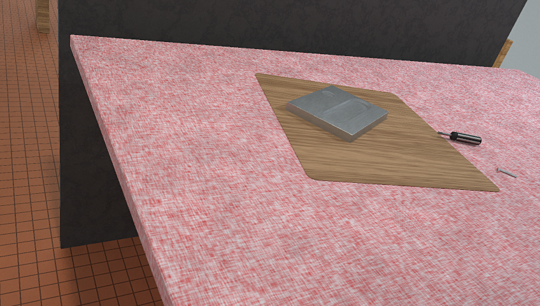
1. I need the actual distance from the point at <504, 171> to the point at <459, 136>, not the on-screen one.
121 mm
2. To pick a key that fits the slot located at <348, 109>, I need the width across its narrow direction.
51 mm
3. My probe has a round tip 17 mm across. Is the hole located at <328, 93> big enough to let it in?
yes
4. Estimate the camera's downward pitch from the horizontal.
29 degrees
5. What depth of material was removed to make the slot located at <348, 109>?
7 mm
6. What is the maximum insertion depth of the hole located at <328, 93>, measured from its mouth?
3 mm
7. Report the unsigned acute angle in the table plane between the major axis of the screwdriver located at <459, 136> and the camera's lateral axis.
3 degrees
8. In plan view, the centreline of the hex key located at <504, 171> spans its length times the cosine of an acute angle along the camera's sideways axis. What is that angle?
27 degrees
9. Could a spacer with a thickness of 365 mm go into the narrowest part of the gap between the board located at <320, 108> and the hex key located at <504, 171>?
no
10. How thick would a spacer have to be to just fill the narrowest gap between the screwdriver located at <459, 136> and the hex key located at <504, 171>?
91 mm
